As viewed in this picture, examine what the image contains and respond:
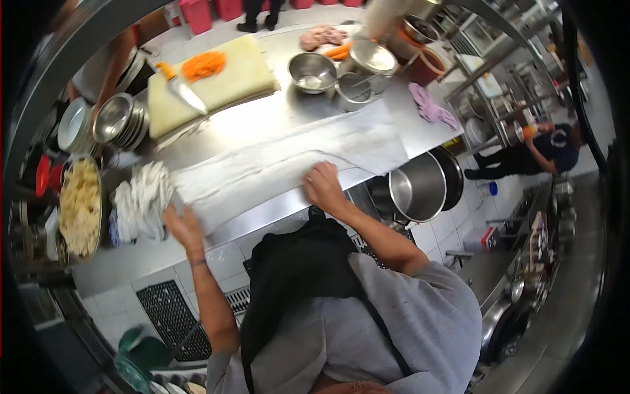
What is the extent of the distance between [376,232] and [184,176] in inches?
21.80

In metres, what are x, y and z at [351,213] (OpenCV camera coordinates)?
(0.094, 0.056, 0.477)

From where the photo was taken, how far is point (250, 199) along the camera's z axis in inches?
21.13

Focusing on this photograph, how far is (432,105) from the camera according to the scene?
69.9cm

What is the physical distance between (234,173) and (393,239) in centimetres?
45.7

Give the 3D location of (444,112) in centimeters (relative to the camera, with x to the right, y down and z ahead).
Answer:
(57.9, -33.6, 69.8)

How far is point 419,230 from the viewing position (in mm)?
1457

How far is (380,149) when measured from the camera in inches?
24.73

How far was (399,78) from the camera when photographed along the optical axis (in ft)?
2.292

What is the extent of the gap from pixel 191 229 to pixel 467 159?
2.269 meters

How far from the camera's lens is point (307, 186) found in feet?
1.640

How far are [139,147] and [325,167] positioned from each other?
624 mm

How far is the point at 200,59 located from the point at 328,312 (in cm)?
81.0

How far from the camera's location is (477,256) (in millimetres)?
1089

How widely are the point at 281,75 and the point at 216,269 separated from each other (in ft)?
3.972

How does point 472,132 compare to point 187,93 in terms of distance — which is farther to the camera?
point 472,132

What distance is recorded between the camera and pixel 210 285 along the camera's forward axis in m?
0.403

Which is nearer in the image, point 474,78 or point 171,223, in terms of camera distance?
point 171,223

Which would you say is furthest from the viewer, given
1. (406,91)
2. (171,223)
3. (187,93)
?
(406,91)

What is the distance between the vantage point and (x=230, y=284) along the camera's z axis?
117.0cm

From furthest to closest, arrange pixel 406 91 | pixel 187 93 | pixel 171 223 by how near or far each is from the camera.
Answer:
pixel 406 91
pixel 187 93
pixel 171 223

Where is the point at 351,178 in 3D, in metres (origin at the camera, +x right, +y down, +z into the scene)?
(0.120, -0.036, 0.615)
